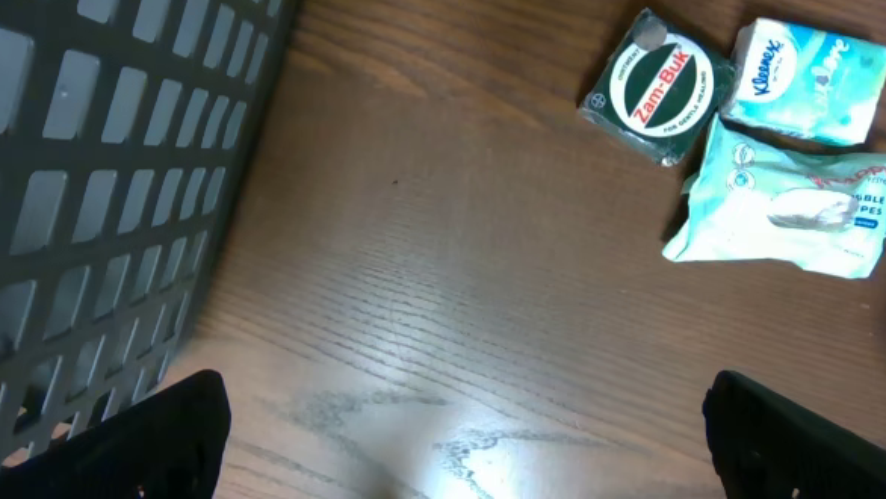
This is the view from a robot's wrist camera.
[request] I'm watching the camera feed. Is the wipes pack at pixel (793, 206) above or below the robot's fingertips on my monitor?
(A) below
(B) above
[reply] B
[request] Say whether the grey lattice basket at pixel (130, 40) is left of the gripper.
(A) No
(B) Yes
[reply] B
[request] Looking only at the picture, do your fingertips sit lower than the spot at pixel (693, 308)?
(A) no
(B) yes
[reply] B
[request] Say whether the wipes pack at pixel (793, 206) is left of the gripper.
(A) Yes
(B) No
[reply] B
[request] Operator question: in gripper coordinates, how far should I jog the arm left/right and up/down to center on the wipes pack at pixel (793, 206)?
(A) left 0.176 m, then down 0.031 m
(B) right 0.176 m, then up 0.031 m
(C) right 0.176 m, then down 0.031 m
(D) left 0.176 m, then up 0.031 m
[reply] C
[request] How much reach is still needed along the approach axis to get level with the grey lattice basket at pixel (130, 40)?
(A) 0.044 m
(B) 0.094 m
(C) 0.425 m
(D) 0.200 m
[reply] B
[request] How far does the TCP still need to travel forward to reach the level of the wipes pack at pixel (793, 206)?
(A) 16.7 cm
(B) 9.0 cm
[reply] A
